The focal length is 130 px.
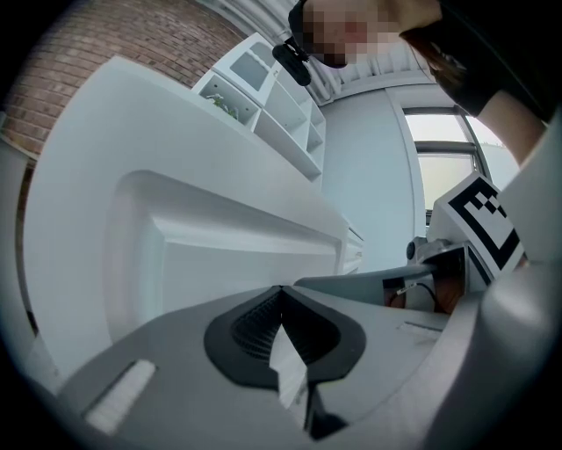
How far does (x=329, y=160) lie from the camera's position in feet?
4.469

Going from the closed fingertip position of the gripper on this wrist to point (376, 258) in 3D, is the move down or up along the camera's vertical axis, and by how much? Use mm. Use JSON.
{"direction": "down", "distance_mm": 237}

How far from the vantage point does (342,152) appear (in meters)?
1.283

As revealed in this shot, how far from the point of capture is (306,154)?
0.846 m

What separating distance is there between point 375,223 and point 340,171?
632 millimetres

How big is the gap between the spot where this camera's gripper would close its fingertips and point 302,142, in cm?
97.2

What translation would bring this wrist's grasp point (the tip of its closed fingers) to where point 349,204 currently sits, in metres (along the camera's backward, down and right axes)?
(-1.036, -0.226, 0.631)

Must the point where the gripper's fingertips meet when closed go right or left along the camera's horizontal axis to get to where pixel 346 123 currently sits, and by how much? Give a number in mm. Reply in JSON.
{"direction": "right", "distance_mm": 803}

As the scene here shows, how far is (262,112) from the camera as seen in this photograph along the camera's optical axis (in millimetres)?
540

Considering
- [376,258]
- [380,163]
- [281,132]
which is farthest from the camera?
[380,163]

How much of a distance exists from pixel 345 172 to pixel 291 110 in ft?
2.568

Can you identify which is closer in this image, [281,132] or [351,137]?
[281,132]

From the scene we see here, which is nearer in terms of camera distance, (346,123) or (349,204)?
(349,204)

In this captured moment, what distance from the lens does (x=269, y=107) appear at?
0.789 metres

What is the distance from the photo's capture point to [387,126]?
1.011m

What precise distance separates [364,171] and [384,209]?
41.6 cm

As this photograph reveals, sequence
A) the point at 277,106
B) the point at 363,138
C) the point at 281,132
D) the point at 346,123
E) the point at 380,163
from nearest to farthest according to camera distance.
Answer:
the point at 281,132 → the point at 277,106 → the point at 380,163 → the point at 363,138 → the point at 346,123

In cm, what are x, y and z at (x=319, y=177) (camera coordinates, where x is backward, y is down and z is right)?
(-105.2, -37.5, 31.7)

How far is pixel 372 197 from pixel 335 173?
1.529 ft

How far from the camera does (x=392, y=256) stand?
2.782 ft

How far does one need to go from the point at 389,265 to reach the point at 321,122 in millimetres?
1461

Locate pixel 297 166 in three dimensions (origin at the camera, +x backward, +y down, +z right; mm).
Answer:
(-1022, -457, 131)

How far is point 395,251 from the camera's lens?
838 millimetres

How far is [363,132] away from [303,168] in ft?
3.092

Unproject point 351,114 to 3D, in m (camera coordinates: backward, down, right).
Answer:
(-1.296, -1.384, 0.901)

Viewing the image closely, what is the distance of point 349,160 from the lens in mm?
1218

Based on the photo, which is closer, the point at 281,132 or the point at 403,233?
the point at 281,132
